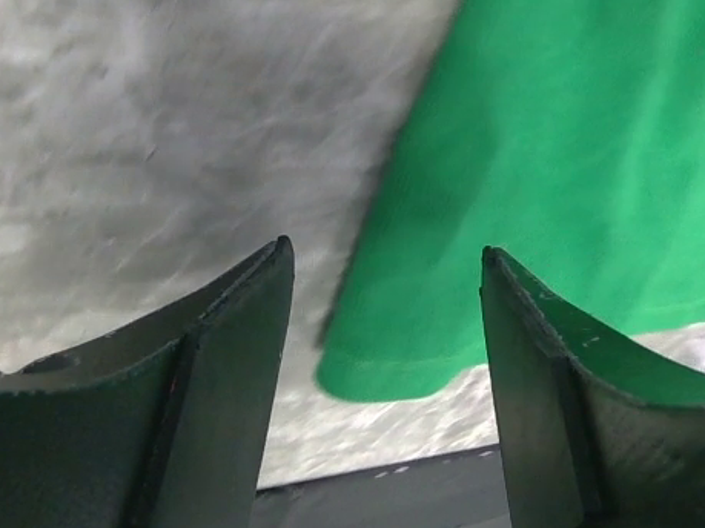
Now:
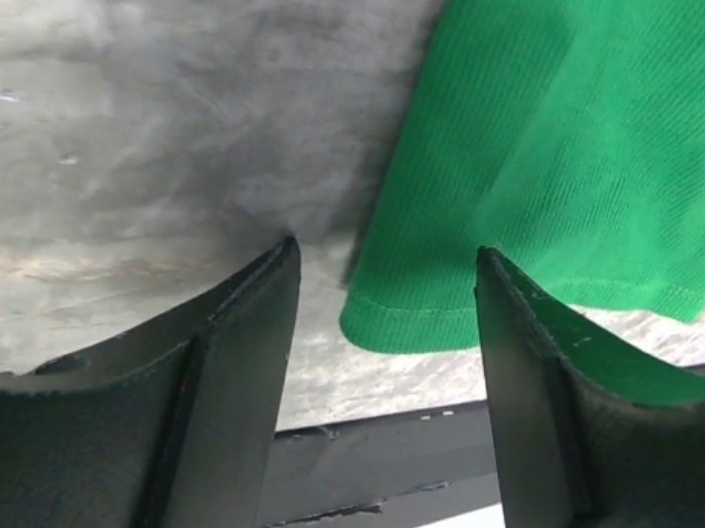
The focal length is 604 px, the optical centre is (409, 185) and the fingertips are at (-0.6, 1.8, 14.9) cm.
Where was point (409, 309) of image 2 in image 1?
[377, 361]
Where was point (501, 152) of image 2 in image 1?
[449, 231]
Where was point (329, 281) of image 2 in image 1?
[304, 343]
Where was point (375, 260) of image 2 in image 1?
[345, 321]
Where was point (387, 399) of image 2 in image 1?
[347, 456]
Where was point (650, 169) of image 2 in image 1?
[567, 241]
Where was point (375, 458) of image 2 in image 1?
[333, 517]
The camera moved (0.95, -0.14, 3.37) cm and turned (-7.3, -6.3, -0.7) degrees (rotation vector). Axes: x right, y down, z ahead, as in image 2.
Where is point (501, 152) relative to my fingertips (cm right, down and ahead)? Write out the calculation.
Match in image 1: (449, 231)
Lens distortion: small, but the shift is too small to rely on once the turn is undone
Estimated depth ≈ 14.3 cm
Right of the camera = (x − centre x) × depth / focal length = (501 − 409) × 14.3 / 604 = 2.2 cm
Down from the camera = (y − centre y) × depth / focal length = (152 − 185) × 14.3 / 604 = -0.8 cm
Offset = (right, down, depth) − fingertips = (2.2, -0.8, 14.3) − (-0.6, 1.8, 14.9) = (2.8, -2.6, -0.6) cm
If I closed now, would that point be between the fingertips? no
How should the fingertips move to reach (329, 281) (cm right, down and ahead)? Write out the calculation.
Match in image 1: (304, 343)
Lens distortion: small
With the camera's turn undone = (304, 343) rotated by (7.3, 6.3, 0.7) degrees = (372, 261)
Shift in x = 372 − 329 = 43 px
Pixels from centre = 372 − 409 = -37 px
Depth = (focal length × move right − pixels from centre × move ahead) / shift = (604 × 0.95 − (-37) × 3.37) / 43 = (573.8 − (-124.69)) / 43 = 698.49 / 43 = 16.2 cm
Right of the camera = (x − centre x) × depth / focal length = (329 − 409) × 16.2 / 604 = -2.1 cm
Down from the camera = (y − centre y) × depth / focal length = (281 − 185) × 16.2 / 604 = 2.6 cm
Offset = (right, down, depth) − fingertips = (-2.1, 2.6, 16.2) − (-0.6, 1.8, 14.9) = (-1.5, 0.8, 1.3) cm
If I closed now, would that point be between the fingertips? maybe
